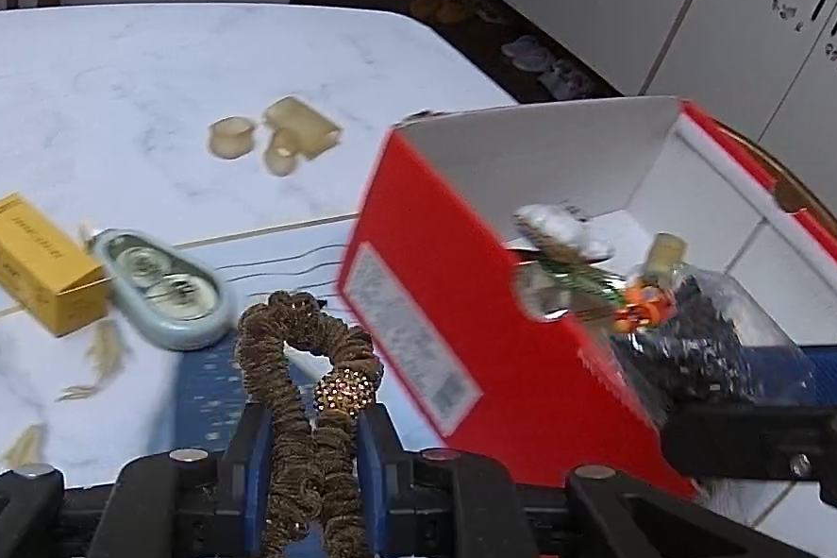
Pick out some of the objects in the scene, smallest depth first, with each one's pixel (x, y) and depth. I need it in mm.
- beige plastic cap: [232, 137], 457 mm
- beige plastic cap: [281, 156], 459 mm

